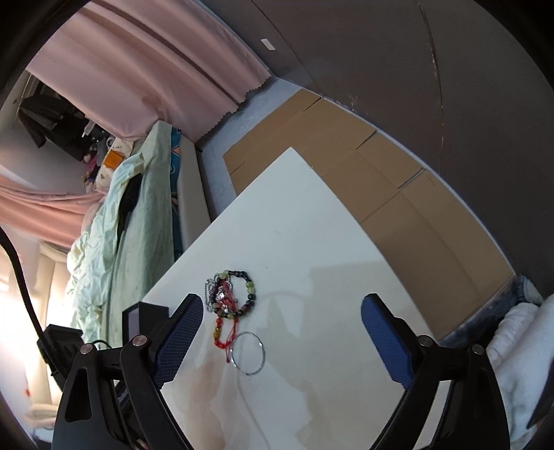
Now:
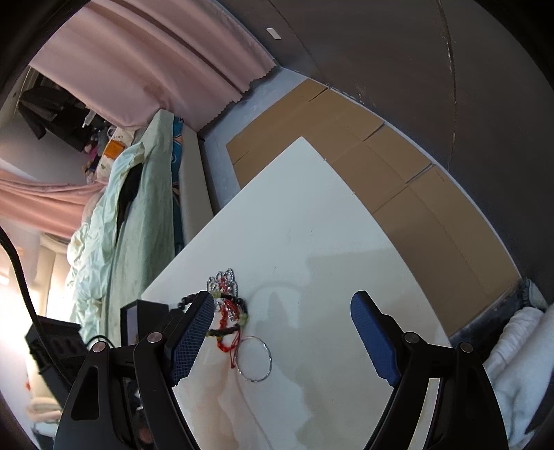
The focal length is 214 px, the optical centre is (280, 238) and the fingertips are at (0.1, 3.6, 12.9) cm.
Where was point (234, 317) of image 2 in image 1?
[230, 315]
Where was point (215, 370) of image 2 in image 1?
[212, 368]
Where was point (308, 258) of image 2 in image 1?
[303, 268]
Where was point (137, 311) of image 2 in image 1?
[139, 314]
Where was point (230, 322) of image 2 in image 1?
[226, 321]
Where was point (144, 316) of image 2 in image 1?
[146, 319]
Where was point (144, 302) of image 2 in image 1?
[146, 304]
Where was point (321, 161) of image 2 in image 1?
[311, 172]
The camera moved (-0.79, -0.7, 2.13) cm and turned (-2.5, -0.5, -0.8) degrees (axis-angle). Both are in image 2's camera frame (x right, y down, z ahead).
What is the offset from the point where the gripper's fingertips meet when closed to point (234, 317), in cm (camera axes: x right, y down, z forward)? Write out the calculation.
In image 1: (230, 315)
Lens distortion: small
Without the rotation = (230, 315) rotated by (2.5, 0.5, 0.8) degrees = (232, 304)
Disparity in y = 304 - 317 = -13 px
Pixels from centre = 304 - 238 = 66 px
Depth = (focal length * move down - pixels from centre * move ahead) / disparity = (214 * (-0.7) - 66 * 2.13) / (-13) = (-149.8 - 140.58) / (-13) = -290.38 / (-13) = 22.3 cm
Right of the camera ≈ -5.1 cm
Down from the camera ≈ 8.8 cm
Offset = (right, down, depth) - fingertips = (-5.1, 8.8, 22.3) - (0.1, 3.6, 12.9) = (-5.2, 5.2, 9.4) cm
Would the fingertips close on that exact spot? no
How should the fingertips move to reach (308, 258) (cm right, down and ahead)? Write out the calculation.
In image 1: (303, 268)
Lens distortion: small
Without the rotation = (303, 268) rotated by (2.5, 0.5, 0.8) degrees = (304, 259)
Disparity in x = 304 - 308 = -4 px, too small to triangulate
Depth by eye ≈ 19.2 cm
Right of the camera = (x - centre x) * depth / focal length = (308 - 280) * 19.2 / 214 = 2.5 cm
Down from the camera = (y - centre y) * depth / focal length = (258 - 238) * 19.2 / 214 = 1.8 cm
Offset = (right, down, depth) - fingertips = (2.5, 1.8, 19.2) - (0.1, 3.6, 12.9) = (2.4, -1.8, 6.3) cm
Would the fingertips close on that exact spot? no
